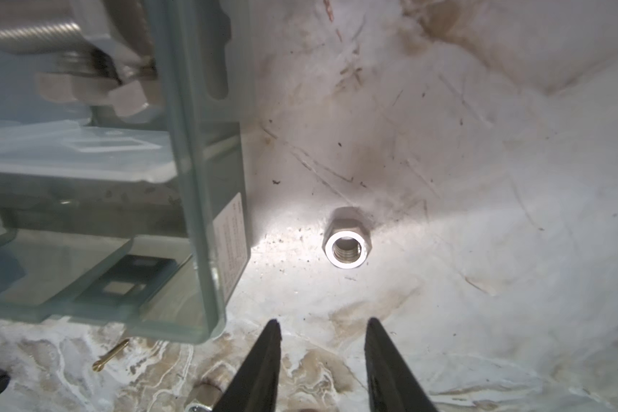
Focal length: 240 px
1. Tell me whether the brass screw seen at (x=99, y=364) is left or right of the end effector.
left
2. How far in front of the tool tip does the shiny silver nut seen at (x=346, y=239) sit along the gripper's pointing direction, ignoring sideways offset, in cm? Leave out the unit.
4.0
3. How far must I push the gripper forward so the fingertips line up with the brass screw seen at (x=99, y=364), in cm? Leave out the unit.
4.8
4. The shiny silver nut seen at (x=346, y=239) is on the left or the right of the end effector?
right
